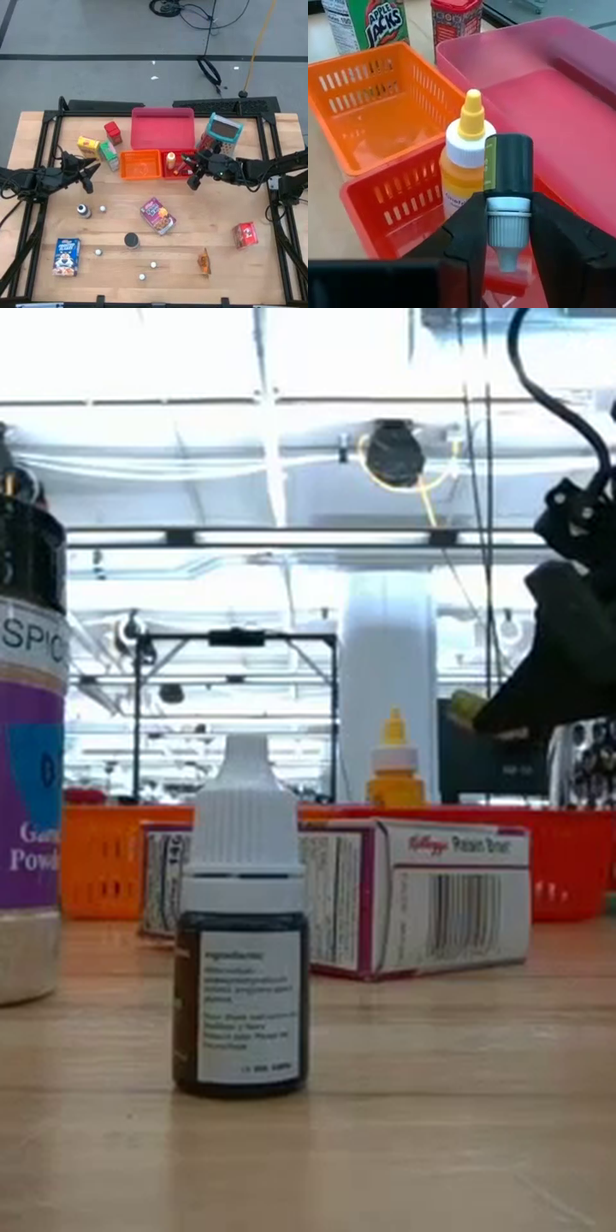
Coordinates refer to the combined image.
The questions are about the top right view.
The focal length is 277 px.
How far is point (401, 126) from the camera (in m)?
0.287
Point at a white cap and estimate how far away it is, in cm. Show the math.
Location: (509, 224)
Edge pixels: (509, 197), (509, 271)
Size in the image = 271 − 197 = 74 px
Real size ≈ 2.6 cm
Distance = focal length × real size ÷ size in the image = 277 × 2.6 ÷ 74 = 9.7 cm
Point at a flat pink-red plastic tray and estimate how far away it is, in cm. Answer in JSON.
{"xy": [614, 128], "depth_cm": 30.5}
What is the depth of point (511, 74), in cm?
35.7
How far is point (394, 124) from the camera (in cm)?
28.9
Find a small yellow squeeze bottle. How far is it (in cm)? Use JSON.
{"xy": [463, 162], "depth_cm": 14.3}
